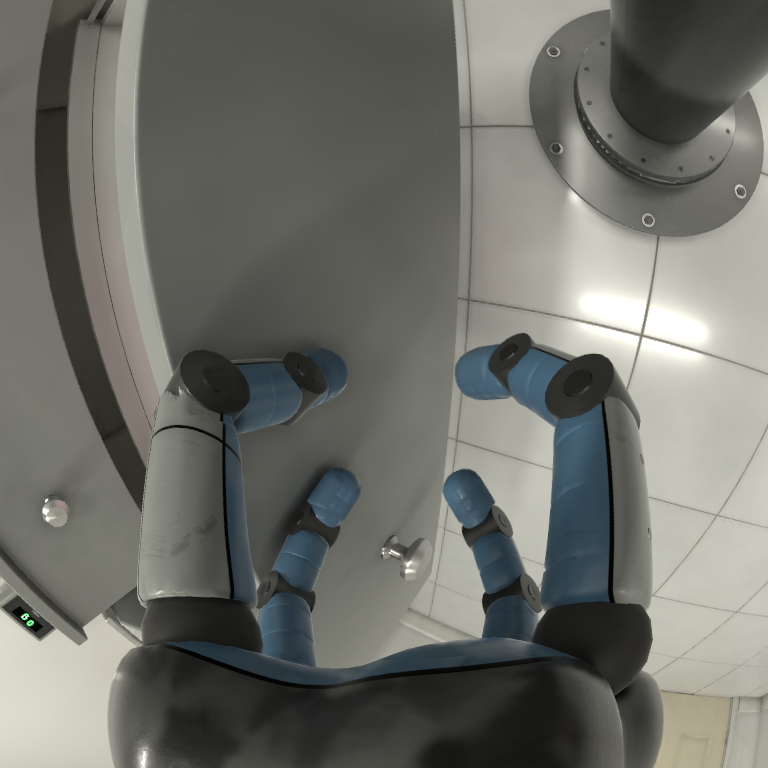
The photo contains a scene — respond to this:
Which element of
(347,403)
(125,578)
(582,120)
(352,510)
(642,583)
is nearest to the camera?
(642,583)

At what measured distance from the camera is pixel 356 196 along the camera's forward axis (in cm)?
12.5

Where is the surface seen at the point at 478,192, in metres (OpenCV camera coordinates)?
(0.203, -0.412, 0.661)

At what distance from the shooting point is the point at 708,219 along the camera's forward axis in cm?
38.7

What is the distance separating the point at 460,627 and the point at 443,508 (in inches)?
34.15

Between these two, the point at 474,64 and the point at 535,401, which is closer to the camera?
the point at 535,401

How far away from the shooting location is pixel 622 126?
0.353 m

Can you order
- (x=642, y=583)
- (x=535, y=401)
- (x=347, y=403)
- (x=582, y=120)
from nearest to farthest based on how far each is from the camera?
(x=642, y=583) < (x=535, y=401) < (x=347, y=403) < (x=582, y=120)

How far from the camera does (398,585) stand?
0.975 feet

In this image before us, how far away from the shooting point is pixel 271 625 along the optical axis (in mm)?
91

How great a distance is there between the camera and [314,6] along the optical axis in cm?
7.1

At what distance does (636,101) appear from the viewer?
25.4 cm

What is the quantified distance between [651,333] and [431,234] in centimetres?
65.6

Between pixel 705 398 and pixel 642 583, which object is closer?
pixel 642 583

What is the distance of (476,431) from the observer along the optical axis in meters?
0.925

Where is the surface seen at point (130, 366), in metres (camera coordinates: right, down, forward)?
(-0.334, -0.023, 0.380)

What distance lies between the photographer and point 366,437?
0.582ft

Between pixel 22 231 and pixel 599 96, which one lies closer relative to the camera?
pixel 22 231

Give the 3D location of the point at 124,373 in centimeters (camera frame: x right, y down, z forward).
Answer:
(-34.0, -1.4, 37.4)

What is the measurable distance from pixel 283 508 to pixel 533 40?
881 millimetres

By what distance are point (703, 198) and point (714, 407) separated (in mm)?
445

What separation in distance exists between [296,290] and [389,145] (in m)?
0.084

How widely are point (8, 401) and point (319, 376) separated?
355 mm
